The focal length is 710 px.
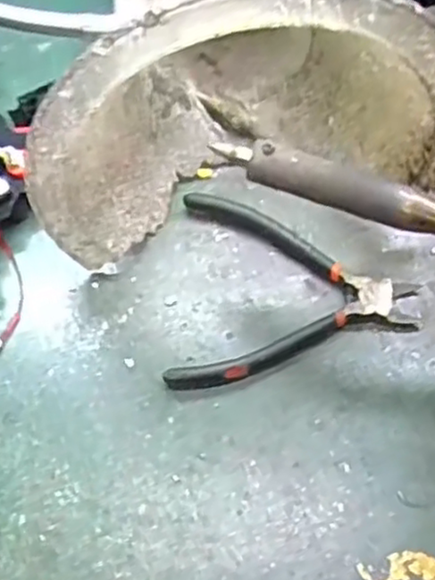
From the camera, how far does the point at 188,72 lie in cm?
46.8

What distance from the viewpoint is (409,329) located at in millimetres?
401

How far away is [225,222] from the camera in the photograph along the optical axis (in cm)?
43.4

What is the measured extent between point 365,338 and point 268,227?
85 mm

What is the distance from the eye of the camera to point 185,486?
358mm

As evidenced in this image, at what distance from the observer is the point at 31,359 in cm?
39.2

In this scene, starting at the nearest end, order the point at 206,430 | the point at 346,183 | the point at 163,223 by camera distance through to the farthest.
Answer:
1. the point at 346,183
2. the point at 206,430
3. the point at 163,223

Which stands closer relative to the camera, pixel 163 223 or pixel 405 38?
pixel 405 38

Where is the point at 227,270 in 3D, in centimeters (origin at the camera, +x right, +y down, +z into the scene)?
(0.6, -1.1, 42.0)

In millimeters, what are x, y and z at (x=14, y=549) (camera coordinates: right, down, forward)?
(-101, 129, 344)

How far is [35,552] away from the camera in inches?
13.51

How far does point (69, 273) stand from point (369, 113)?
0.631 ft

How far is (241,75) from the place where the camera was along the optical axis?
473 mm

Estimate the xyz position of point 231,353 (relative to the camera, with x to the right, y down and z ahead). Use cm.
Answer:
(0.8, 3.5, 39.1)

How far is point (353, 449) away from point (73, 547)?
0.152 m

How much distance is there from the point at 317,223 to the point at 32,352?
0.595 feet

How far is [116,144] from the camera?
0.406 m

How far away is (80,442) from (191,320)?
0.091 m

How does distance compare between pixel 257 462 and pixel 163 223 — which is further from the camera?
pixel 163 223

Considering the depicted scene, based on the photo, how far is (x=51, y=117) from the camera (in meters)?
0.314

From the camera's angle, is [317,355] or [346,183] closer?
[346,183]

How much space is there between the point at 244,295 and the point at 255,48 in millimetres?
174

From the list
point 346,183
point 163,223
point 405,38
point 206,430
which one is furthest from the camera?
point 163,223
